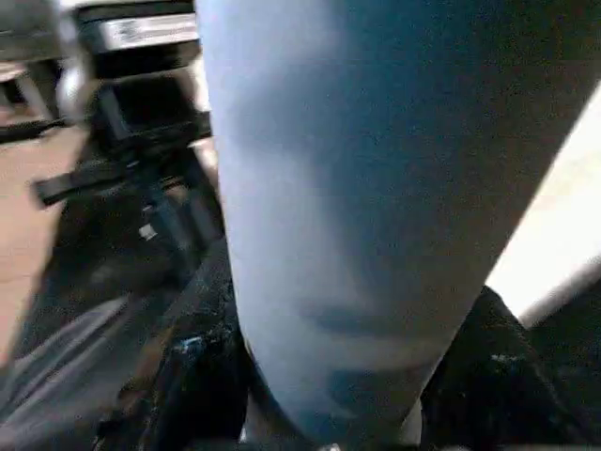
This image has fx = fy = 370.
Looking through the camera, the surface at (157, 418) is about 5.4cm away.
